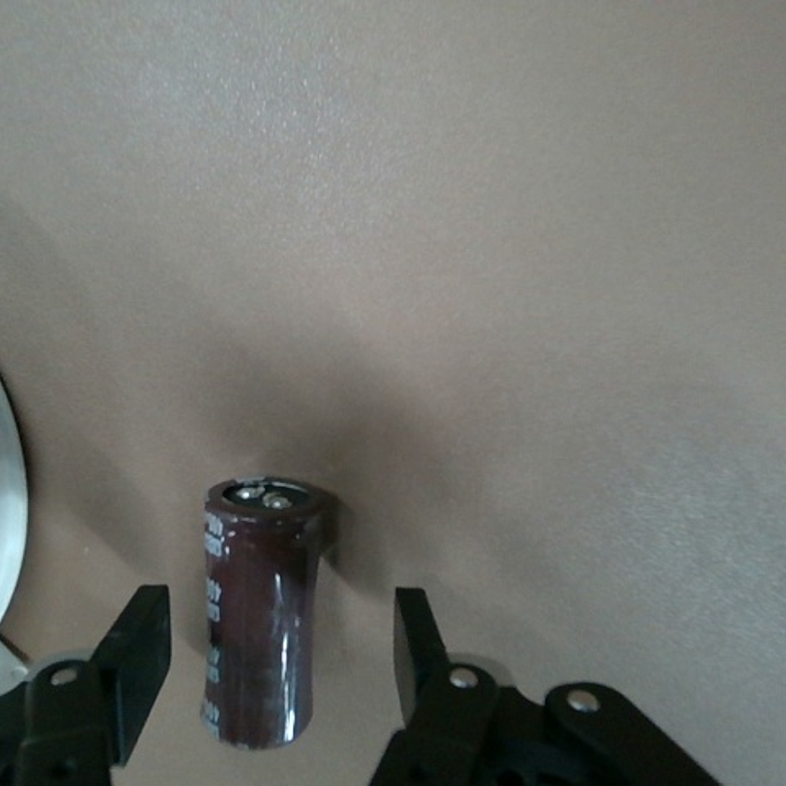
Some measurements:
I'd like to know the width of the electrolytic capacitor at (261, 608). To grasp the electrolytic capacitor at (261, 608), the gripper must open about 2.5 cm.
Sanity check: how long is the electrolytic capacitor at (261, 608) really? A ruler laid along the electrolytic capacitor at (261, 608) would read about 6.6 cm.
